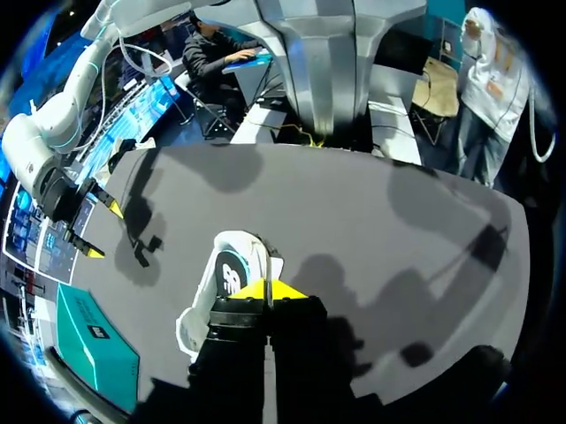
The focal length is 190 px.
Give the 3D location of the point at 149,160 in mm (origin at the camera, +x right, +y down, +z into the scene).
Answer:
(-467, -187, 551)

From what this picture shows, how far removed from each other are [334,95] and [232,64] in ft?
2.615

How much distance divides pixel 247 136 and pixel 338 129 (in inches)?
15.71

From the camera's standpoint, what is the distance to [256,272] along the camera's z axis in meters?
0.219

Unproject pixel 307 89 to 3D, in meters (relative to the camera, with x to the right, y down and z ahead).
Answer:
(0.106, -0.424, 0.545)

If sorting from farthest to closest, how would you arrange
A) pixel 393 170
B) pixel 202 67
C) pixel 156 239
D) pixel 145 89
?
pixel 145 89, pixel 202 67, pixel 156 239, pixel 393 170

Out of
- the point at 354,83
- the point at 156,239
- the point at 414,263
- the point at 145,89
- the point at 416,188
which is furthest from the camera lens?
the point at 145,89

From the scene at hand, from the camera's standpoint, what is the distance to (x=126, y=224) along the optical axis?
0.437m

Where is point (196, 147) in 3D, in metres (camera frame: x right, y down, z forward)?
(-0.237, -0.189, 0.498)

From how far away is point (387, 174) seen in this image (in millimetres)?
332

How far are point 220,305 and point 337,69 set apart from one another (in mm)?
641

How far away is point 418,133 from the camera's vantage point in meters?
1.239

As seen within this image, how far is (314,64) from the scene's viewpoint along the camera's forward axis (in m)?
0.429

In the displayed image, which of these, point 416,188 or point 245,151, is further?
point 245,151

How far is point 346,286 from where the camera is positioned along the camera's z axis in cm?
26.5

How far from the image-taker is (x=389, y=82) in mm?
690

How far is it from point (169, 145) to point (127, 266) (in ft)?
6.720

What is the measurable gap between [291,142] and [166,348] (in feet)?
2.804

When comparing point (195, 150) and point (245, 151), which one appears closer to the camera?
point (245, 151)

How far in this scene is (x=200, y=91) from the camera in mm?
1180

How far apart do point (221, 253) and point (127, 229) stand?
417mm

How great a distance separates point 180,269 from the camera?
337 mm

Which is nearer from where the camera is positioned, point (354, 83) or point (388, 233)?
point (388, 233)
